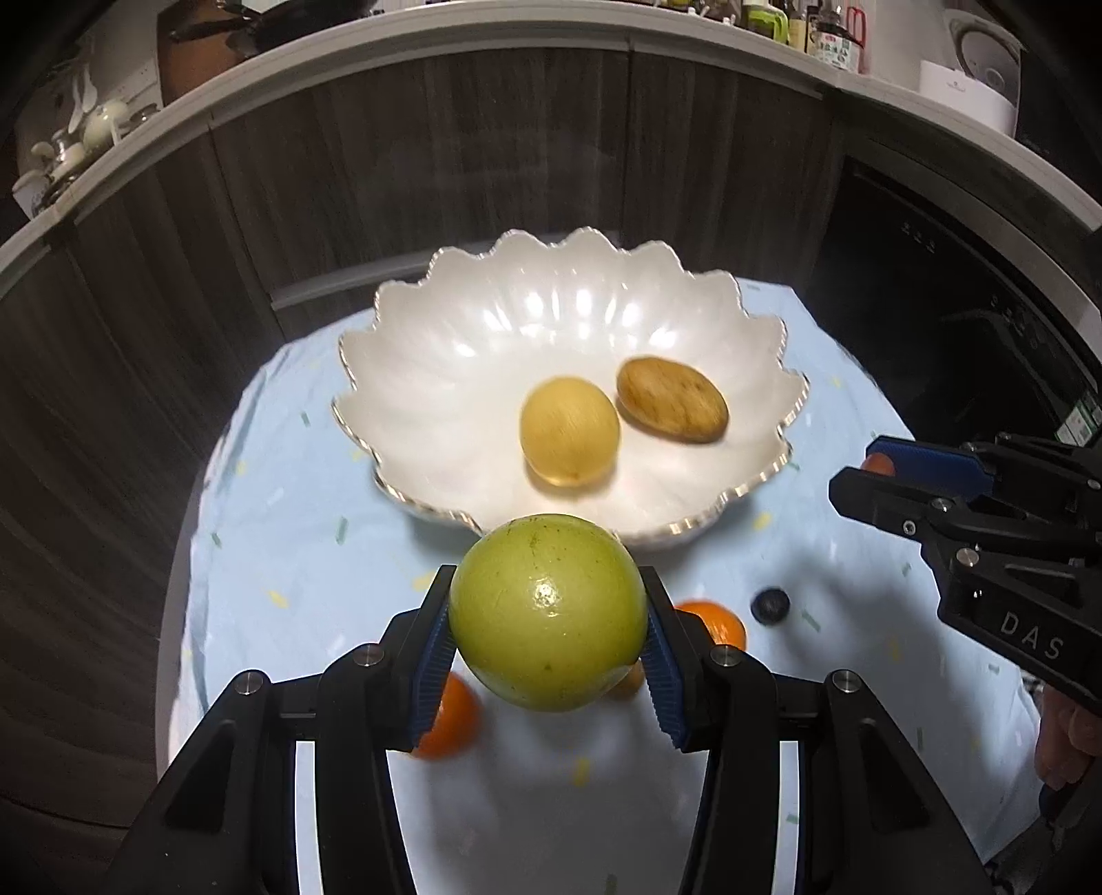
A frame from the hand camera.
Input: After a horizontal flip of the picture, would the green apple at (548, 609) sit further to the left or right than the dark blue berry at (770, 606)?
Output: Right
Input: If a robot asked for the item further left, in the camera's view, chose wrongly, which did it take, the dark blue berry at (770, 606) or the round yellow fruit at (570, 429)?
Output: The dark blue berry
